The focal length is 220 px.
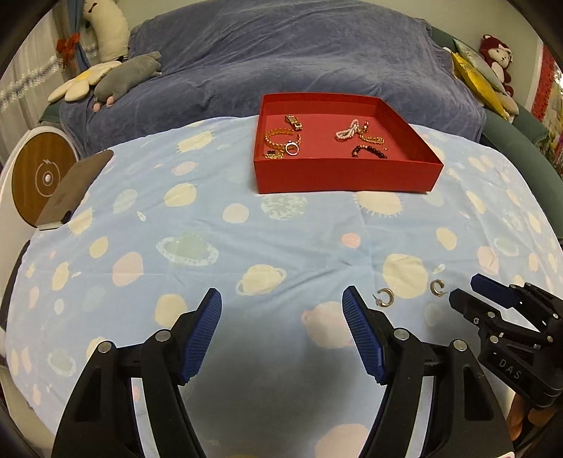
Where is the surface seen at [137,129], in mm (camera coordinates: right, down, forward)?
(-629, -465, 707)

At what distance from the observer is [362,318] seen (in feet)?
0.289

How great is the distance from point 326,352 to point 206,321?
0.347 ft

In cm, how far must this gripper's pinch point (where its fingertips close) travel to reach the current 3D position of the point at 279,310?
5.1

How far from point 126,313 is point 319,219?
0.226 metres

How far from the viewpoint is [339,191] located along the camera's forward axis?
0.840 ft

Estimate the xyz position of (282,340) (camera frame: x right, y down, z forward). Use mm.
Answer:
(0, 82, 160)

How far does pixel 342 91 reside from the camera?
0.676 metres

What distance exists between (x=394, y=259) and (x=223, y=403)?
20.5 centimetres

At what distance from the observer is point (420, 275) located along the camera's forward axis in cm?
18.8

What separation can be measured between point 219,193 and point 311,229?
4.81 inches

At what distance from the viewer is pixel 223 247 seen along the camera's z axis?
0.694 feet

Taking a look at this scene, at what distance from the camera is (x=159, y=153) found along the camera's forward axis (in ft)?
1.066

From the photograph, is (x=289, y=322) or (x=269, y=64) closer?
(x=289, y=322)

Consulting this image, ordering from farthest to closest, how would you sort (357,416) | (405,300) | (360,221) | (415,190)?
(415,190), (360,221), (405,300), (357,416)

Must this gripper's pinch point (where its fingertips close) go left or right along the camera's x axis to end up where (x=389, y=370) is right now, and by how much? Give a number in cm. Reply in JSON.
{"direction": "right", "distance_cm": 3.8}

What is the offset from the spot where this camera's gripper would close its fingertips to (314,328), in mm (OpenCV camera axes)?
(26, 39, 34)

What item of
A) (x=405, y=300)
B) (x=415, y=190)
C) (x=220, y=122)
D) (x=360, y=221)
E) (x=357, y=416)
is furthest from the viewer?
(x=220, y=122)

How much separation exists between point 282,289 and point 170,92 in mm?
902

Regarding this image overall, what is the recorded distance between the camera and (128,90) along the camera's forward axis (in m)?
0.690

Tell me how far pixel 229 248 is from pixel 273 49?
3.659 ft

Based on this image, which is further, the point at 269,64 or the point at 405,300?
the point at 269,64

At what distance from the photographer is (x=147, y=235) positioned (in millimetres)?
221

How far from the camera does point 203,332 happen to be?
0.088 metres

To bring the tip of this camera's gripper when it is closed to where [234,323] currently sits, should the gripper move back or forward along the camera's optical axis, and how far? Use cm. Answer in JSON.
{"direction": "forward", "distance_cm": 3.7}

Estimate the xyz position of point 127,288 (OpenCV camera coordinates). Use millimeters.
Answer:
(-163, 54, 182)

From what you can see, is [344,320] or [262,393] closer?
[262,393]
